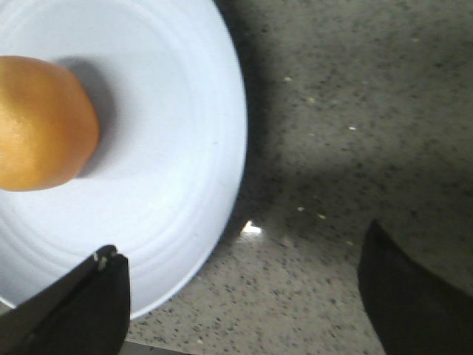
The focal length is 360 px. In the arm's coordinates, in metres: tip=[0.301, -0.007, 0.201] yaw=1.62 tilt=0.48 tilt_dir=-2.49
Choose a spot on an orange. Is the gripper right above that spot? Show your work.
Orange: pixel (48, 117)
Going straight down, the gripper lands at: (286, 230)
Gap right in the picture: about -0.107 m
Gap up in the picture: about 0.061 m
Picture right, in the arm's axes = (cos(yaw), sin(yaw)) = (cos(1.62), sin(1.62)) = (-0.049, 0.999)
Picture up, in the arm's axes = (-sin(yaw), cos(yaw)) = (-0.999, -0.049)
Move = gap right * picture right + gap up * picture up = -0.107 * (-0.049, 0.999) + 0.061 * (-0.999, -0.049) = (-0.056, -0.110) m
Goal = tip + move = (0.301, -0.007) + (-0.056, -0.110) = (0.245, -0.117) m
Distance to move = sqrt((-0.056)^2 + (-0.110)^2) = 0.123 m
Lined up (within 0.02 m)? 0.123 >= 0.02, so no
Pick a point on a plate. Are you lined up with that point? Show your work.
Plate: pixel (155, 63)
Going straight down, the gripper lands at: (286, 230)
Gap right in the picture: about -0.076 m
Gap up in the picture: about 0.100 m
Picture right, in the arm's axes = (cos(yaw), sin(yaw)) = (cos(1.62), sin(1.62)) = (-0.049, 0.999)
Picture up, in the arm's axes = (-sin(yaw), cos(yaw)) = (-0.999, -0.049)
Move = gap right * picture right + gap up * picture up = -0.076 * (-0.049, 0.999) + 0.100 * (-0.999, -0.049) = (-0.096, -0.081) m
Goal = tip + move = (0.301, -0.007) + (-0.096, -0.081) = (0.205, -0.088) m
Distance to move = sqrt((-0.096)^2 + (-0.081)^2) = 0.126 m
Lined up (within 0.02 m)? 0.126 >= 0.02, so no
